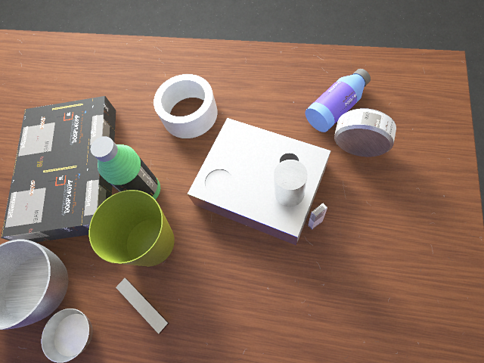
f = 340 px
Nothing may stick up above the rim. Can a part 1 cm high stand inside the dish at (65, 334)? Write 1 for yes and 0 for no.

1

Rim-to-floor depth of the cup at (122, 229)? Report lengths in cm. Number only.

9

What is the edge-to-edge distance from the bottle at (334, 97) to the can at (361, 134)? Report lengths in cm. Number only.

1

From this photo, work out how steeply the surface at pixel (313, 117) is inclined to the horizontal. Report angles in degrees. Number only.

90

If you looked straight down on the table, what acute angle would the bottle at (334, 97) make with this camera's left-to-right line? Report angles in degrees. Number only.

44

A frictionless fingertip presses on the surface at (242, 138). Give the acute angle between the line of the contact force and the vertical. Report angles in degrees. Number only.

0

